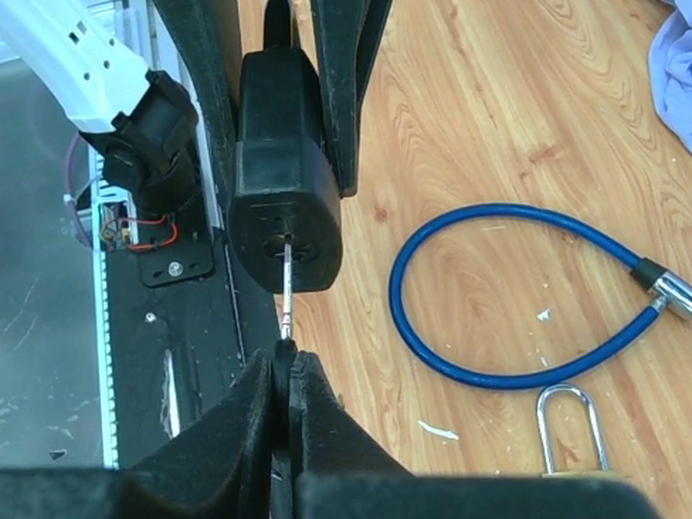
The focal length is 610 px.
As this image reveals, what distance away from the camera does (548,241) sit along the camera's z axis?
56.4 cm

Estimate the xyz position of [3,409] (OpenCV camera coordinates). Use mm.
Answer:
(-308, 134, 523)

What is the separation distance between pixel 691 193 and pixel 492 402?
27.5cm

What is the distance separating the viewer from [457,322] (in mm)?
535

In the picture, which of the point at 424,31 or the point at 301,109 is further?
the point at 424,31

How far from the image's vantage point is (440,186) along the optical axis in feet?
1.971

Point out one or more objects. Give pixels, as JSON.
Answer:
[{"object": "key", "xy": [285, 292]}]

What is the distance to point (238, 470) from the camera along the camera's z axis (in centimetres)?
7.8

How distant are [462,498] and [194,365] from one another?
52.4cm

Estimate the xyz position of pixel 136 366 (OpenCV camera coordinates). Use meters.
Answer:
(-0.188, 0.096, 0.533)

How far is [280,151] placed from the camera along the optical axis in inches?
5.89

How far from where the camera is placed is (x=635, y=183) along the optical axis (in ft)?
1.921

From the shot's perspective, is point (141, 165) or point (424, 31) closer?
point (141, 165)

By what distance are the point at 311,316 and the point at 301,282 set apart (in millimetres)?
373

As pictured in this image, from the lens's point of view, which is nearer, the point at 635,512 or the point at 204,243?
the point at 635,512

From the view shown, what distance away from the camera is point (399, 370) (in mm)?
519

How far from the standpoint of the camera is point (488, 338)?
1.728 ft

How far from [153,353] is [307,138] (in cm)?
43.3
